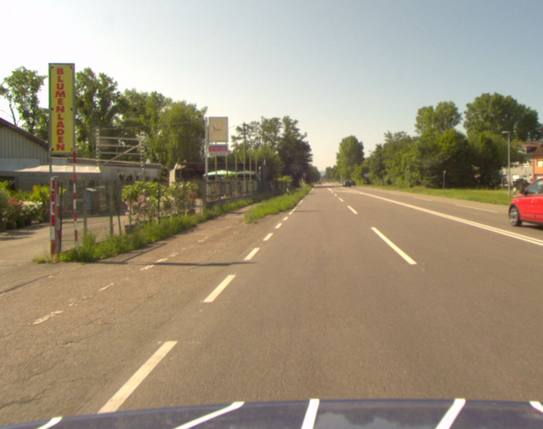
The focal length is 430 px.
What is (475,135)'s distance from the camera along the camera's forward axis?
68.9 m

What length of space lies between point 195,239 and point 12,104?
8242 centimetres

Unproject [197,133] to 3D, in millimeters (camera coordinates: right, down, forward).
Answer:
(-8900, -10228, 54691)

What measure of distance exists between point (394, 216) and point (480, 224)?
425 cm

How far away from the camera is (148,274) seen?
8.87 m

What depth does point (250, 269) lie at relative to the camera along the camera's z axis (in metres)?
8.49

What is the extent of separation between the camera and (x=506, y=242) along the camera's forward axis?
33.0 ft

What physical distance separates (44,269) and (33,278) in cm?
82

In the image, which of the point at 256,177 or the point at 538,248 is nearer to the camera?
the point at 538,248

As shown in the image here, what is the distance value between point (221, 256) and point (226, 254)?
34 centimetres

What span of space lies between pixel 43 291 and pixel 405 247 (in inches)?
292

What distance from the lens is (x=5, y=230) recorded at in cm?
1888

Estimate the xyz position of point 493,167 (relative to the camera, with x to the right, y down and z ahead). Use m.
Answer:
(34.69, -7.39, 63.13)

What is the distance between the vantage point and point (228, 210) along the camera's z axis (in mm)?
24596

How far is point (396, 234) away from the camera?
12488 millimetres

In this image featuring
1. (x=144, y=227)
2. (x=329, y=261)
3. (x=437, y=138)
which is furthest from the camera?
(x=437, y=138)

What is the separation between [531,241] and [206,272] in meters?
7.93

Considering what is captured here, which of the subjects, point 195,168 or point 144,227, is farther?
point 195,168

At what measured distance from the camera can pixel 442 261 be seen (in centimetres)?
827

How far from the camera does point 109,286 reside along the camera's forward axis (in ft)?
26.7

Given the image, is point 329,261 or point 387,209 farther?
point 387,209

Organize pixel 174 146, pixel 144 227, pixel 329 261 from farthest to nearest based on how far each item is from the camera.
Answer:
pixel 174 146 → pixel 144 227 → pixel 329 261

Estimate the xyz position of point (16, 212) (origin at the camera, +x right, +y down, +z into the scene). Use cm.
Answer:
(-1011, -15, 1856)
